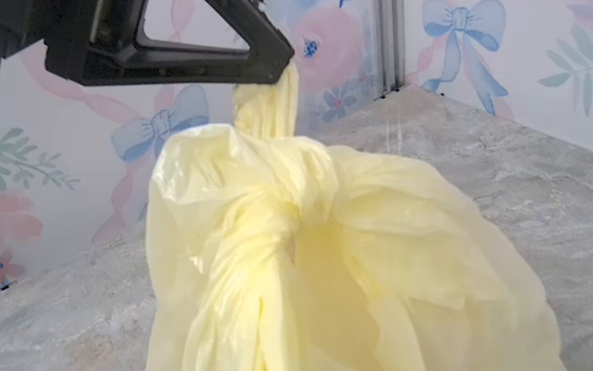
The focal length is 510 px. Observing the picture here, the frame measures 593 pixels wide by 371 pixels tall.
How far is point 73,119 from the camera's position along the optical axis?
2.057 ft

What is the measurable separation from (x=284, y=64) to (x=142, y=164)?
54.0cm

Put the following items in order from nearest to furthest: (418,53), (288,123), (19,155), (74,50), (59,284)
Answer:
(74,50)
(288,123)
(59,284)
(19,155)
(418,53)

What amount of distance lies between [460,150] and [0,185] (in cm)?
56.9

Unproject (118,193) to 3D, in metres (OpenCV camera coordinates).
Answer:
(-0.247, 0.012, 0.694)

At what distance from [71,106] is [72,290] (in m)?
0.210

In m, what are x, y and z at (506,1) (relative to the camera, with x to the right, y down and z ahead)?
(0.259, -0.209, 0.665)

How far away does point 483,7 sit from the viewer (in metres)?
0.697

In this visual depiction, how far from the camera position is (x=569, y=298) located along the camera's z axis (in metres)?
0.445

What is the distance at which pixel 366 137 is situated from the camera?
721 mm

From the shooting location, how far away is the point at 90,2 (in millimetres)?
178

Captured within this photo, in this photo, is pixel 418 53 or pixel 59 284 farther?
pixel 418 53

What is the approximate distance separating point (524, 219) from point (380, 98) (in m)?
0.391

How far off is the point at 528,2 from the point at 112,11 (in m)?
0.586

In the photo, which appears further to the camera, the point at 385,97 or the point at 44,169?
the point at 385,97

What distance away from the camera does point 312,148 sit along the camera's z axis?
0.492 ft

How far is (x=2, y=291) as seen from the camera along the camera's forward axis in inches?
22.78

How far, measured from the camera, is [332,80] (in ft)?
2.699

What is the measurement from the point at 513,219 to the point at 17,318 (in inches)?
21.29

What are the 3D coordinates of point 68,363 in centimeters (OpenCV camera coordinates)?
(-22.3, 16.2, 47.5)

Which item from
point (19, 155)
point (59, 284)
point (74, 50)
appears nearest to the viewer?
point (74, 50)

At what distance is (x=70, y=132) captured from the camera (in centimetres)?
63.0

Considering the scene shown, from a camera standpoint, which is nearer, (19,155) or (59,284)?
(59,284)
